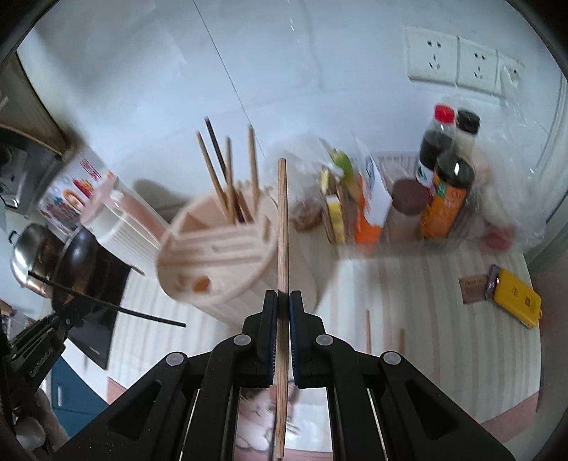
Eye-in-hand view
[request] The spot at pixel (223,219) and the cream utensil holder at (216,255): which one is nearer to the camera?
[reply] the cream utensil holder at (216,255)
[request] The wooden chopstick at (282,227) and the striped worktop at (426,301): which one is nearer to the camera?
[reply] the wooden chopstick
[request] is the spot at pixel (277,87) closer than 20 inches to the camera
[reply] yes
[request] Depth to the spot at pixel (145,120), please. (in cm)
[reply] approx. 30.7 centimetres
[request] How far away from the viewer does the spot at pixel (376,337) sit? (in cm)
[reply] approx. 29.8 centimetres
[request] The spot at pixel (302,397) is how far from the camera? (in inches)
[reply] approx. 10.9 inches
